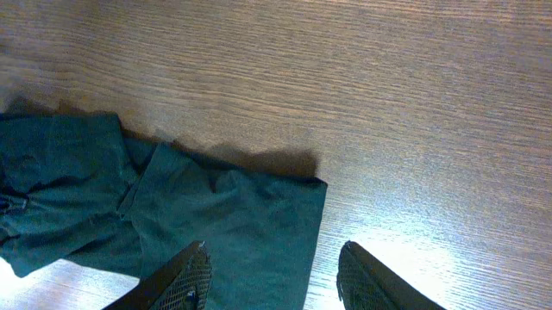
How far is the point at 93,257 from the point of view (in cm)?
29.4

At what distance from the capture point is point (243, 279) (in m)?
0.277

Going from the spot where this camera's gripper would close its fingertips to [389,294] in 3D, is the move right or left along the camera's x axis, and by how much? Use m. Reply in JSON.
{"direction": "right", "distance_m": 0.025}

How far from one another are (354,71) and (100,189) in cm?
26.3

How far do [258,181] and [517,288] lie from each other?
257mm

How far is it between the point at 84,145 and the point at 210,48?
0.154 metres

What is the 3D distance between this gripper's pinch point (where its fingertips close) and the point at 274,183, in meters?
0.156

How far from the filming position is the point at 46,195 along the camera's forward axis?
0.926 feet

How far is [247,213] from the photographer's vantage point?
25.7cm

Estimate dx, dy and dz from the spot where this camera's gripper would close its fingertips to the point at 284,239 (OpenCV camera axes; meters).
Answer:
(0.010, 0.045, 0.167)

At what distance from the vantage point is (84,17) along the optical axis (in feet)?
0.881

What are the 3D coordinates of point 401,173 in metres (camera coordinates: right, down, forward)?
(0.115, 0.017, 0.251)

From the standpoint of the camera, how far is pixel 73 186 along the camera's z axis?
27.5cm

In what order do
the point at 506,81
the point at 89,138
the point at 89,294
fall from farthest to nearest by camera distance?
the point at 89,294, the point at 89,138, the point at 506,81

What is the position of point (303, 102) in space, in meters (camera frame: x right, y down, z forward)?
(0.027, -0.046, 0.253)

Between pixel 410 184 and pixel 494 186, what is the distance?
0.070m

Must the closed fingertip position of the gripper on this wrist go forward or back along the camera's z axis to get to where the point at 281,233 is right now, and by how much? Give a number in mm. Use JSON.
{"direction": "forward", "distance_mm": 166}

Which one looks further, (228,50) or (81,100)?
(81,100)

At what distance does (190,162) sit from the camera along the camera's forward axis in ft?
0.885

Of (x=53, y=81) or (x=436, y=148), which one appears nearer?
(x=436, y=148)

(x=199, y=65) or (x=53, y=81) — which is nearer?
(x=199, y=65)

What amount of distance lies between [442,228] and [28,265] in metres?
0.423

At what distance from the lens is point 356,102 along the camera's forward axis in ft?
0.807

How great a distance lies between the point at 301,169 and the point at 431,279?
16.3 cm

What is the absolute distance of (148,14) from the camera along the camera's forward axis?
0.259 m

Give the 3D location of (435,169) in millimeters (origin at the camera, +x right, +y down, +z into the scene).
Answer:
(144, 13, 246)

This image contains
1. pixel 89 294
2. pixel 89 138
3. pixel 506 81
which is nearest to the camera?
pixel 506 81
